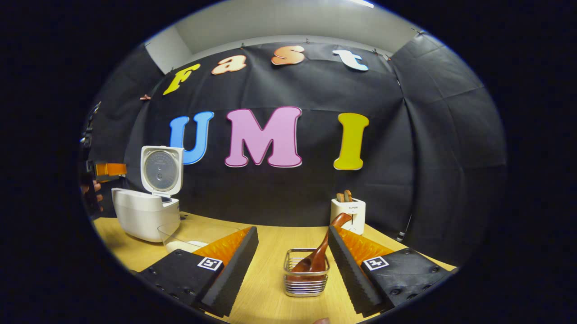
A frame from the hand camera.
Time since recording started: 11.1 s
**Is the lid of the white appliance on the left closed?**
No, it's open.

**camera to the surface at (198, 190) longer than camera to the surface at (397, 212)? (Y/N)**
Y

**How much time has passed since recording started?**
11.1 seconds

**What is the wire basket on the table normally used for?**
It is used for holding or storing small items.

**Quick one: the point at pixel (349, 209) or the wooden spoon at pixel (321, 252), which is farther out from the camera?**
the point at pixel (349, 209)

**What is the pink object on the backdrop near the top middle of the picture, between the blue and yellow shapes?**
A letter M.

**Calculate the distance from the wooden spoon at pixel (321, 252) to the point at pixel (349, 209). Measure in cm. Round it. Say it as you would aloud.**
thirty-one centimetres

